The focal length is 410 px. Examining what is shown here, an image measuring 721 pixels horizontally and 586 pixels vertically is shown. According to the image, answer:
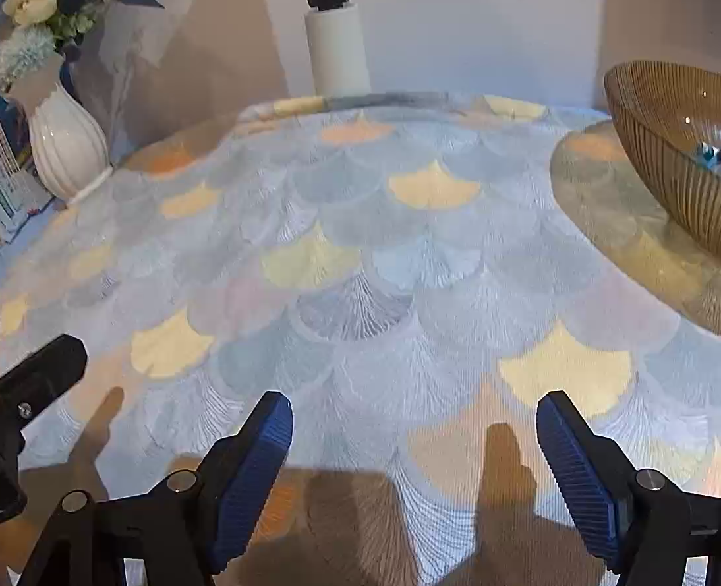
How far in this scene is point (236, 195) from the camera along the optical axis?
0.277m

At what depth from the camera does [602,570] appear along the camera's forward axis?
8.9 cm

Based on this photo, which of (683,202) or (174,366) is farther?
(174,366)

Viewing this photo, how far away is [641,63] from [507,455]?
0.958 ft

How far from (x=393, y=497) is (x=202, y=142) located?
355 millimetres

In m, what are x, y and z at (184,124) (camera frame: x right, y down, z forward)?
(-0.232, -0.213, 0.456)

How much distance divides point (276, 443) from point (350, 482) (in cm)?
4.6

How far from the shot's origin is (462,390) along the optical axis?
14.9cm

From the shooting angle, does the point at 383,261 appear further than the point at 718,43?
No

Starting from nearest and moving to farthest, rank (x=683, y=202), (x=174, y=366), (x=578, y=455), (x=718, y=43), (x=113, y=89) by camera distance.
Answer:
(x=578, y=455) → (x=683, y=202) → (x=174, y=366) → (x=718, y=43) → (x=113, y=89)

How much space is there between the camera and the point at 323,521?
123 millimetres

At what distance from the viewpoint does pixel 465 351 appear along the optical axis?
0.162 metres

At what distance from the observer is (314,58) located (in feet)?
0.970

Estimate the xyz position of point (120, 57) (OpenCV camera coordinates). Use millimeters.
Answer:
(-322, -297, 394)

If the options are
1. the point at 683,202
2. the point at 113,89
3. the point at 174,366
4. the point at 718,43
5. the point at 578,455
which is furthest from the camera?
the point at 113,89

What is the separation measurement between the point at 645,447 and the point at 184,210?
0.318 metres

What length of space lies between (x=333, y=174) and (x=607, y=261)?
17.5cm

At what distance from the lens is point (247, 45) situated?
37.1cm

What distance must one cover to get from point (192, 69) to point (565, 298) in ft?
1.514

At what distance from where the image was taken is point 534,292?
17.5 cm

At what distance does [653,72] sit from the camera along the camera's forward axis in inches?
8.38

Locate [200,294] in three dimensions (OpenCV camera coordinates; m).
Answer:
(-0.090, 0.001, 0.216)

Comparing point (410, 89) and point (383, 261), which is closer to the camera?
point (383, 261)
